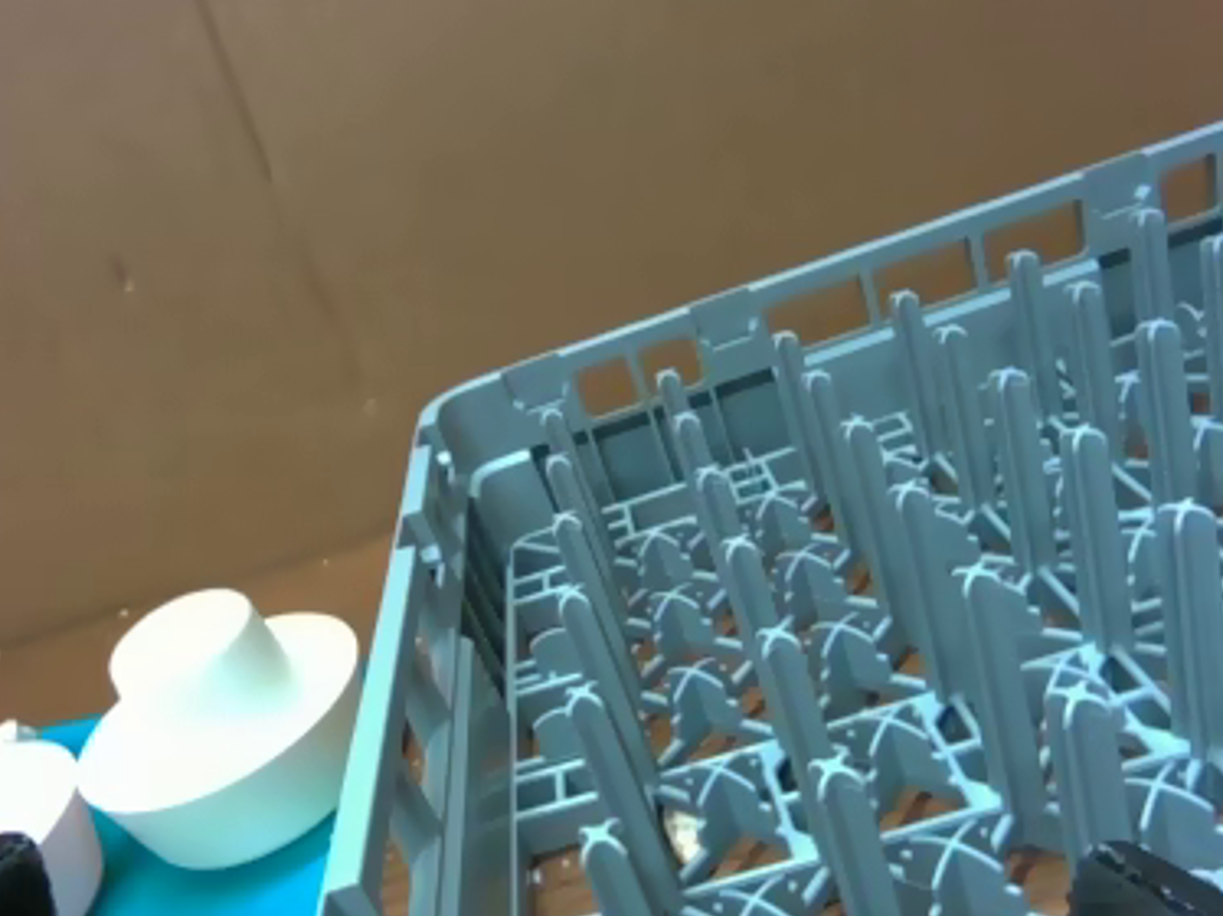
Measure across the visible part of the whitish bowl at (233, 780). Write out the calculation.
Physical size ≈ 10.4 cm
Edges: (185, 868), (254, 602)
Size in pixels = √((254 - 185)² + (868 - 602)²) = 275 px
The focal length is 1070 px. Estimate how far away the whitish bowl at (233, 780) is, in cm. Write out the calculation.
Depth = focal length × physical size / size in pixels = 1070 × 10.4 / 275 = 40.5 cm
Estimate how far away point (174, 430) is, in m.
0.630
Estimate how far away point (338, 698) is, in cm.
40.6
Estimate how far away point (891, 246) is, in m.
0.481
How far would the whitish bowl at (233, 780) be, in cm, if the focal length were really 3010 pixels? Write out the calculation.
Depth = focal length × physical size / size in pixels = 3010 × 10.4 / 275 = 113.8 cm
